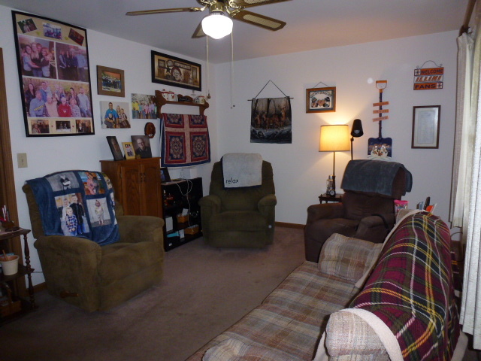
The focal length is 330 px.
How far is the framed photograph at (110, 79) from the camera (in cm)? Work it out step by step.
Endpoints: (110, 67), (110, 96)
Physical size: about 30.3 cm
Size in pixels = 96 - 67 = 29 px
Distance = focal length * physical size / size in pixels = 330 * 30.3 / 29 = 344.8 cm
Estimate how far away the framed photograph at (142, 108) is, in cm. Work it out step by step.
Endpoints: (131, 106), (156, 106)
Physical size: about 29.3 cm
Size in pixels = 156 - 131 = 25 px
Distance = focal length * physical size / size in pixels = 330 * 29.3 / 25 = 386.8 cm
